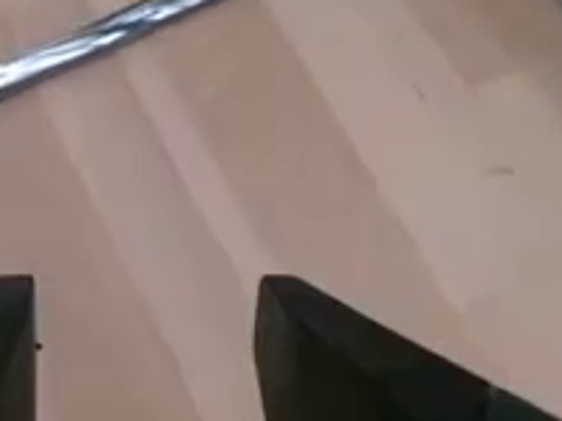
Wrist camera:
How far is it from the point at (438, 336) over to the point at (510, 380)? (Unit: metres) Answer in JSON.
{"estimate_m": 0.027}

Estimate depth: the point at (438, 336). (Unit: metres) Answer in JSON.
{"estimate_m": 0.330}

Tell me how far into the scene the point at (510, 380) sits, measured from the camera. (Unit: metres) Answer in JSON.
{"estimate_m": 0.330}

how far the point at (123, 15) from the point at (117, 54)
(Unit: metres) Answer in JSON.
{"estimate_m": 0.016}

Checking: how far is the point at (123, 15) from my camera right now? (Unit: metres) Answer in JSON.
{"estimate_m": 0.343}

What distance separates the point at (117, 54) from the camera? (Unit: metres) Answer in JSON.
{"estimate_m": 0.340}

